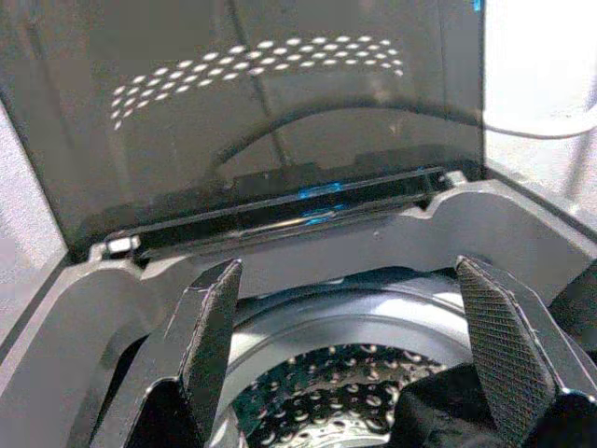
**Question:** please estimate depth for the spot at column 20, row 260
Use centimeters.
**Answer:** About 53.9 centimeters.

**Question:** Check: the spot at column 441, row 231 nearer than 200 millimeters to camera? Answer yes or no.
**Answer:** No.

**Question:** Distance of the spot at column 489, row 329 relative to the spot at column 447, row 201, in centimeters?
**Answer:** About 28.9 centimeters.

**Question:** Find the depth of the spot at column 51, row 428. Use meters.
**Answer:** About 0.265 meters.

